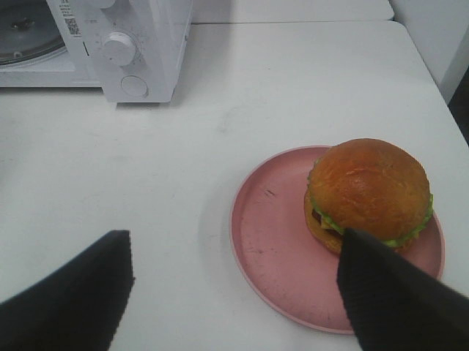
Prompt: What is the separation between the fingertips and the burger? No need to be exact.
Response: approx. 21 cm

